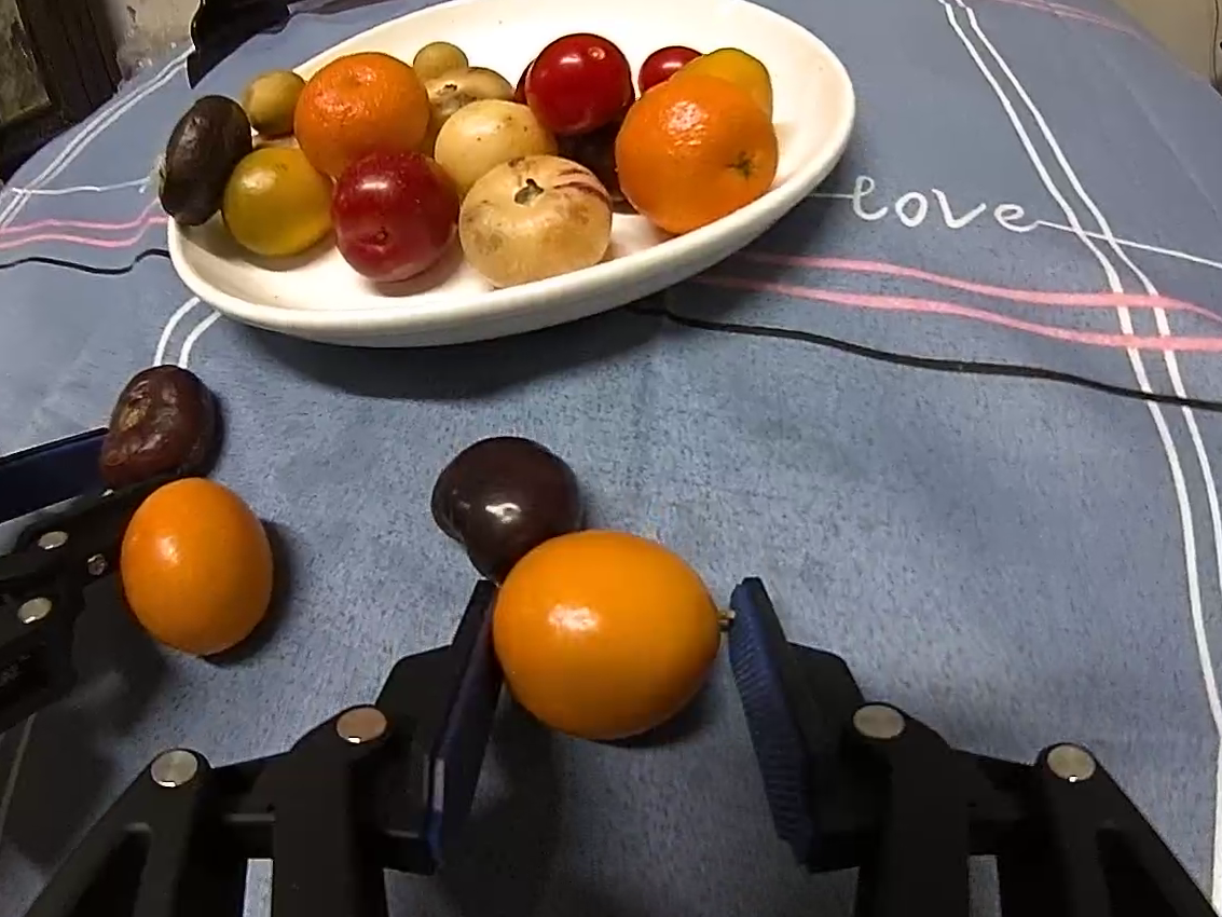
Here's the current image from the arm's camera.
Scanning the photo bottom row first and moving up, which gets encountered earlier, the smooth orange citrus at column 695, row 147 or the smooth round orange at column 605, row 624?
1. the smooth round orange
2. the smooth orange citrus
1.
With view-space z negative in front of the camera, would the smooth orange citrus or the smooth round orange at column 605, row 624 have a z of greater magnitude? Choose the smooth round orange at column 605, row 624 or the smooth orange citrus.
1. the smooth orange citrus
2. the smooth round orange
1.
